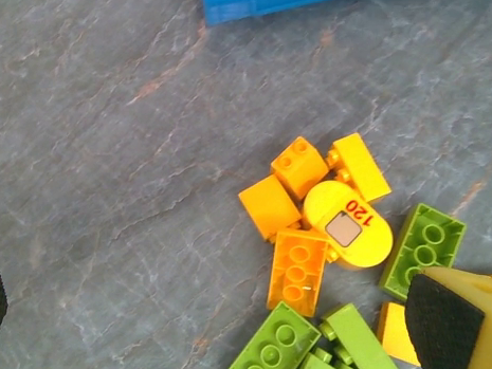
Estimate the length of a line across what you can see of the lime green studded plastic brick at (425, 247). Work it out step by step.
Physical size ≈ 6.6 cm
Edge pixels: (400, 299), (443, 213)
Size in the image = √((443 − 400)² + (299 − 213)²) = 96 px
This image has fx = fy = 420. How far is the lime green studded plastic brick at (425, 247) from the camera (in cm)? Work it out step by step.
Distance from the camera = focal length × physical size / size in the image = 420 × 6.6 / 96 = 28.9 cm
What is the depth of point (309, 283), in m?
0.28
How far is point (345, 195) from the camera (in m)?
0.28
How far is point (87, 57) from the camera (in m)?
0.39
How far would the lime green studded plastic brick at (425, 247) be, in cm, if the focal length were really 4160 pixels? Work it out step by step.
Distance from the camera = focal length × physical size / size in the image = 4160 × 6.6 / 96 = 286.0 cm
